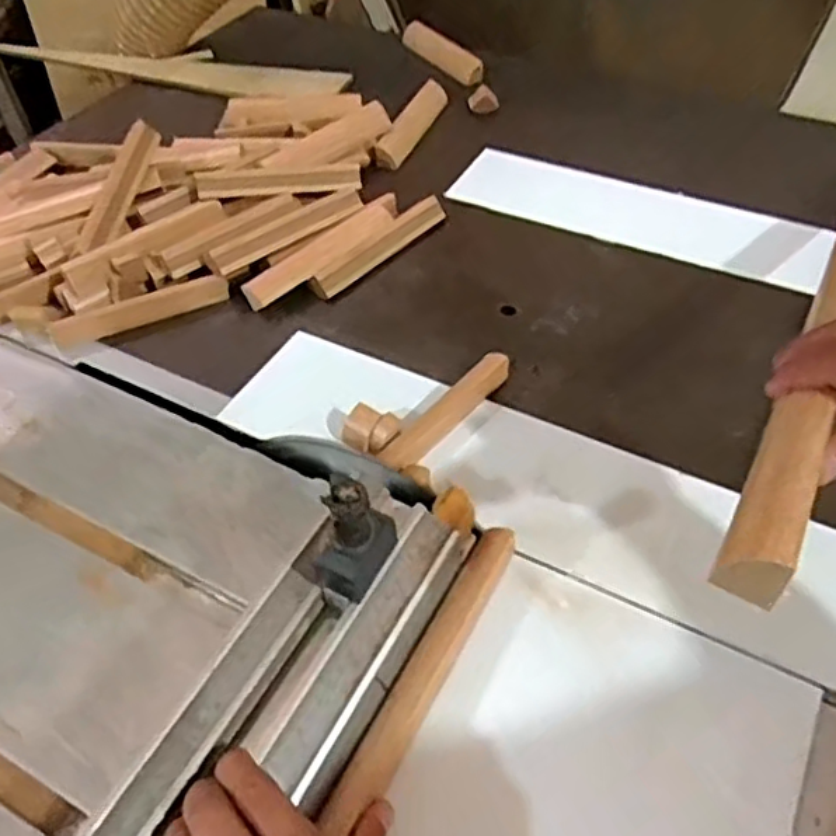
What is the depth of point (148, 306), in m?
0.722
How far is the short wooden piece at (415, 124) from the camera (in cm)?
92.7
